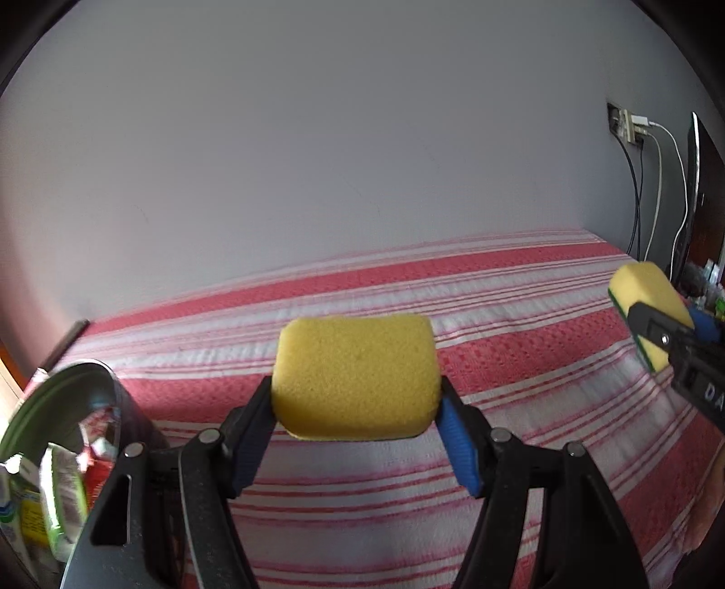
Operator: The spot at pixel (453, 195) — depth? Roughly is fine.
Robot: Around 365 millimeters.
Operator: From where the camera is, is the spot at pixel (348, 284) the more distant one compared to the spot at pixel (480, 470)?
Robot: Yep.
Operator: Please give distance of the spot at pixel (349, 307) from the spot at pixel (453, 195). Roughly is fine.
Robot: Around 239 millimeters.
Operator: Tell me the distance from the viewpoint to the spot at pixel (349, 307). Roughly is fine.
Robot: Around 286 millimeters.
Operator: Is the spot at pixel (211, 351) nearer to the point the photo was taken from than the spot at pixel (541, 359)?
Robot: Nope.
Operator: How far into the scene is the spot at pixel (371, 529), counting from the camera? Roughly is fine.
Robot: Around 110 millimeters.
Operator: In three-dimensional space, how far apart are the spot at pixel (211, 351) and the spot at pixel (371, 529)? Roughly is fine.
Robot: Around 224 millimeters.
Operator: what is distance between the spot at pixel (480, 470) and the spot at pixel (541, 359)
Roughly is fine.
Robot: Around 168 millimeters.
